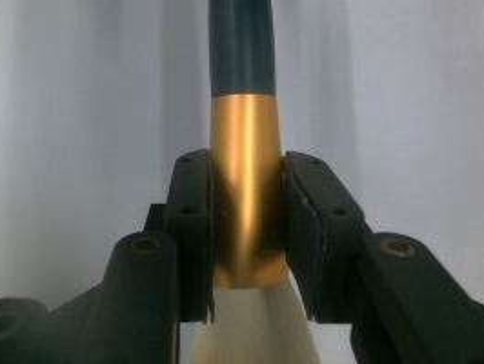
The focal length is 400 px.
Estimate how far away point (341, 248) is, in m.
0.069
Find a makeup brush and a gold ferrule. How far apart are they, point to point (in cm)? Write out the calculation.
Makeup brush: pixel (257, 344), depth ≈ 7.5 cm
Gold ferrule: pixel (252, 266), depth ≈ 8.2 cm
Gap in the image plane ≈ 1.3 cm
Depth gap = 8.2 - 7.5 = 0.7 cm
Distance = √(gap in the image plane² + depth gap²) = √(1.3² + 0.7²) = 1.5 cm
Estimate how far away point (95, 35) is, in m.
0.181
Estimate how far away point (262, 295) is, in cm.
8.1
